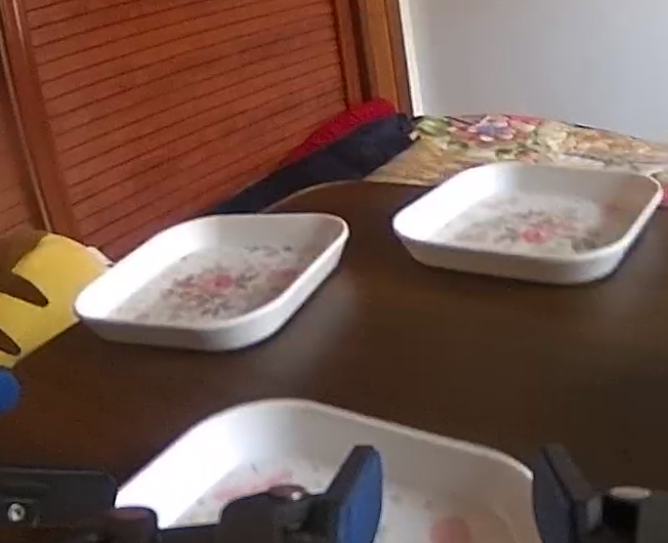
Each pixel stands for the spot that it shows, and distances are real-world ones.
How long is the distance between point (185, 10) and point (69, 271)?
0.52 meters

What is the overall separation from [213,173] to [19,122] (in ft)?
1.19

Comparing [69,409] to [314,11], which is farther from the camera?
[314,11]

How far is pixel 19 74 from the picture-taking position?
858 mm

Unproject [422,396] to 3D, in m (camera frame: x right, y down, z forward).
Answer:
(0.036, 0.052, 0.295)

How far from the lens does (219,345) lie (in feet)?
1.19

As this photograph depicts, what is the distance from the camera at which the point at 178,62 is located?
1.07m

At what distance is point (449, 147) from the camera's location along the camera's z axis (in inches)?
53.04

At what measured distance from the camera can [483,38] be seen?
2.21 meters

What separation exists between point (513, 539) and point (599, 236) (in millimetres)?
237

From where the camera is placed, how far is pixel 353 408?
0.30 m

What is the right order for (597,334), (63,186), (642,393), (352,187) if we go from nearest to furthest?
(642,393) → (597,334) → (352,187) → (63,186)

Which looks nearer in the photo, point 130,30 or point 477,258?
point 477,258

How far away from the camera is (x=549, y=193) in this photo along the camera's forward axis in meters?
0.47

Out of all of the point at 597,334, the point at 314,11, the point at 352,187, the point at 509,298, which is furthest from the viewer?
the point at 314,11

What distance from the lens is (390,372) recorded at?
0.32 meters

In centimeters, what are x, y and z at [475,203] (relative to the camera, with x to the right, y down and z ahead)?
(9.4, -4.6, 47.7)

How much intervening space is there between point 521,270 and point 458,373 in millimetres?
91

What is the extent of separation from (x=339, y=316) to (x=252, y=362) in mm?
54

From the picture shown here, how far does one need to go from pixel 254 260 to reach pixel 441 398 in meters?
0.20

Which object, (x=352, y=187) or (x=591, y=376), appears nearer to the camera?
(x=591, y=376)

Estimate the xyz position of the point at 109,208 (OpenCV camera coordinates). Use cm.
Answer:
(-32.6, -9.1, 101.1)

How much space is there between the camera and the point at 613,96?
2.02 meters
